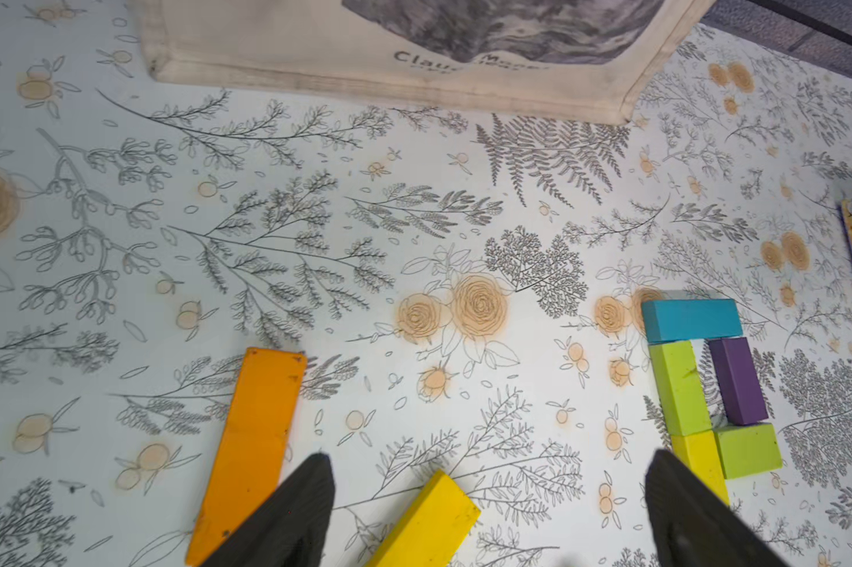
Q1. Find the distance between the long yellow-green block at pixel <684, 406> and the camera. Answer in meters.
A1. approximately 0.281 meters

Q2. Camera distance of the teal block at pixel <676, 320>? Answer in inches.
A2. approximately 11.9 inches

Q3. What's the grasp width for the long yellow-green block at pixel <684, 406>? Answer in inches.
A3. approximately 1.3 inches

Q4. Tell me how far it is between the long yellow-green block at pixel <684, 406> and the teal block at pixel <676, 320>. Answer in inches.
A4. approximately 2.3 inches

